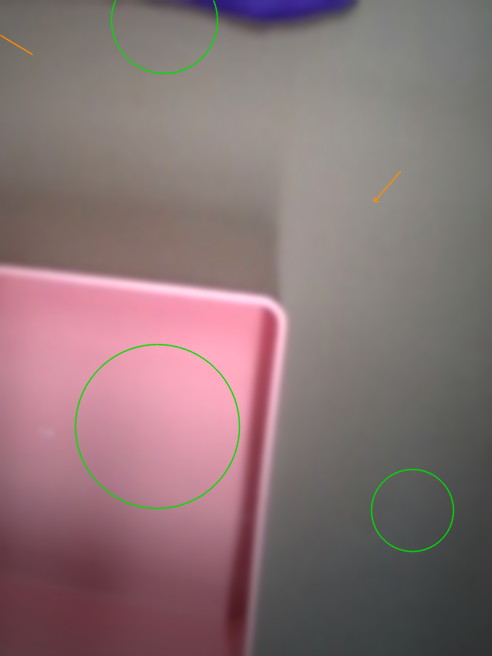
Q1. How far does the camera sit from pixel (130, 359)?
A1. 583 millimetres

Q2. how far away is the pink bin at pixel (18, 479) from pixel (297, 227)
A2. 259 millimetres

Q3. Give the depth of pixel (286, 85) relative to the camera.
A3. 550 millimetres

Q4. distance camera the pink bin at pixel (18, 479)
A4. 603 millimetres

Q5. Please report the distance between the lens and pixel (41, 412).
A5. 595 millimetres

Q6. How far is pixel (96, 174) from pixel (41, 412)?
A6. 169 millimetres

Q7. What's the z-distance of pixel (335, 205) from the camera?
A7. 557 millimetres

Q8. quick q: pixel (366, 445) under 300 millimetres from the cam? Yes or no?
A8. no

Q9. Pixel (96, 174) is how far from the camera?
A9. 570 millimetres

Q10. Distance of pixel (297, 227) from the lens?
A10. 562 millimetres

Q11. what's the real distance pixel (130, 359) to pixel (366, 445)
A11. 163 millimetres

